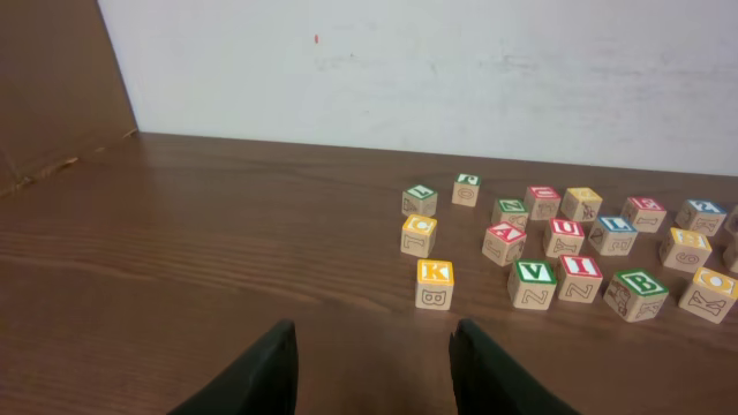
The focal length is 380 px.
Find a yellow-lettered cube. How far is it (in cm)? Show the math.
Position in the image: (434, 287)
Edges: (433, 309), (436, 261)
Apparent size = sqrt((436 - 433)**2 + (309 - 261)**2) = 48 px
Actual size ~ 4.1 cm
Depth = focal length * actual size / apparent size = 380 * 4.1 / 48 = 32.5 cm
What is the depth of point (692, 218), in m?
0.42
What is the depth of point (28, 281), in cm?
34.6
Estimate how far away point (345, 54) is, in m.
0.56
